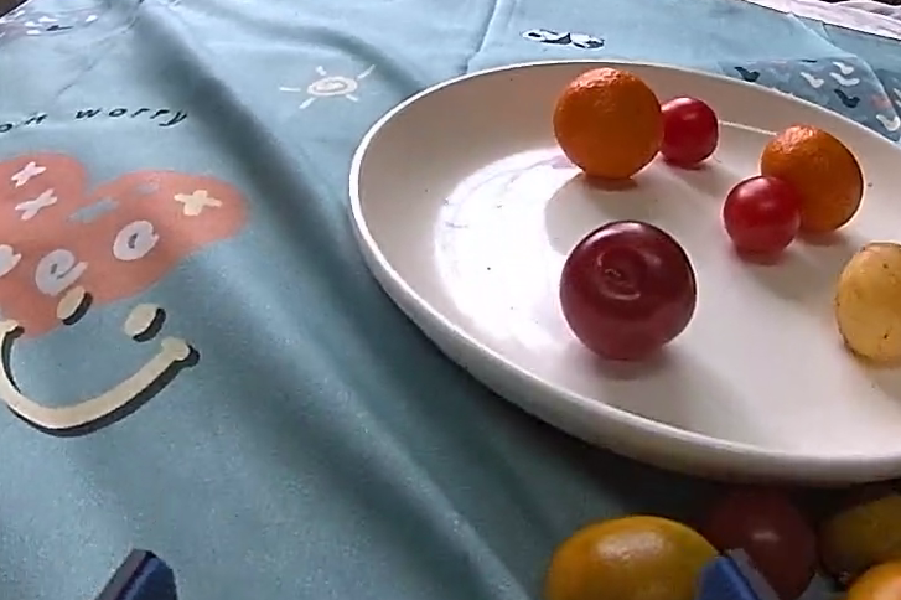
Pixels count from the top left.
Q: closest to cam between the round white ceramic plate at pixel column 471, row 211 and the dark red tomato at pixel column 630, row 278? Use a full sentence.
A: Comparing the round white ceramic plate at pixel column 471, row 211 with the dark red tomato at pixel column 630, row 278, the nearer to the camera is the dark red tomato.
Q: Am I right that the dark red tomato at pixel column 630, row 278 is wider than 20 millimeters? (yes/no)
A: yes
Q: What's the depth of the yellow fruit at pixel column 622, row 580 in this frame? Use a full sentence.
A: The depth of the yellow fruit at pixel column 622, row 580 is 14.4 centimeters.
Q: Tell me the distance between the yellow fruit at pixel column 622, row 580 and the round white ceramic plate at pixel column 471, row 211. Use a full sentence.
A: The segment joining the yellow fruit at pixel column 622, row 580 and the round white ceramic plate at pixel column 471, row 211 has a length of 17.2 centimeters.
